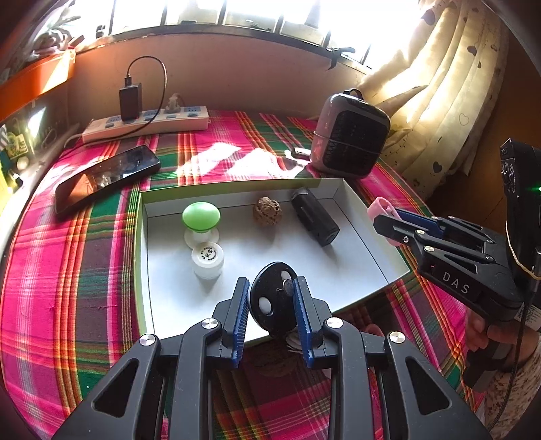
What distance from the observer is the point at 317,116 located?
1.726 ft

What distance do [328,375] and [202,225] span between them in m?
0.155

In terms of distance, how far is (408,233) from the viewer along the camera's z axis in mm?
137

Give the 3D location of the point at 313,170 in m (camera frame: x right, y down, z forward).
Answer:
(0.068, -0.095, 0.319)

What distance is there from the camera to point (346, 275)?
20.1 centimetres

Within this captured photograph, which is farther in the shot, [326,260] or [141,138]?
[141,138]

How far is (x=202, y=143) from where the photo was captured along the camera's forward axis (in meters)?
0.303

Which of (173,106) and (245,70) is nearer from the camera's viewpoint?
(173,106)

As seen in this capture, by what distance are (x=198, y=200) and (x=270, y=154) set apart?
0.553 feet

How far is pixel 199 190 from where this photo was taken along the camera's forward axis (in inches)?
7.54

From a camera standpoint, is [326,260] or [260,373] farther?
[326,260]

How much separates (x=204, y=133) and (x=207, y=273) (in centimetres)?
27.6

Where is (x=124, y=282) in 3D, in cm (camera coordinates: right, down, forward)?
(-12.5, 4.5, 14.3)

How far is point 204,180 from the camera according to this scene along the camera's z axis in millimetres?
243

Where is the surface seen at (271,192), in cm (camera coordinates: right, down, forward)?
(0.1, -4.2, 22.8)

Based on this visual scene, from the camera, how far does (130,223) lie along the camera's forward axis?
180 mm

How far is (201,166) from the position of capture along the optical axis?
26.1 centimetres

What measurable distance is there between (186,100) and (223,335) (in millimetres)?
519

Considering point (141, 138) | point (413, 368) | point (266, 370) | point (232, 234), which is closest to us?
point (413, 368)

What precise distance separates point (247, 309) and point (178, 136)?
317mm

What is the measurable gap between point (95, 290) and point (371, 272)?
0.278 meters

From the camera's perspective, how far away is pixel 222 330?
74mm

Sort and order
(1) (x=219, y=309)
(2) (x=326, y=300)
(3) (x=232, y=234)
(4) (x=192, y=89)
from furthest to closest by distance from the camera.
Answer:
(4) (x=192, y=89) > (3) (x=232, y=234) > (2) (x=326, y=300) > (1) (x=219, y=309)
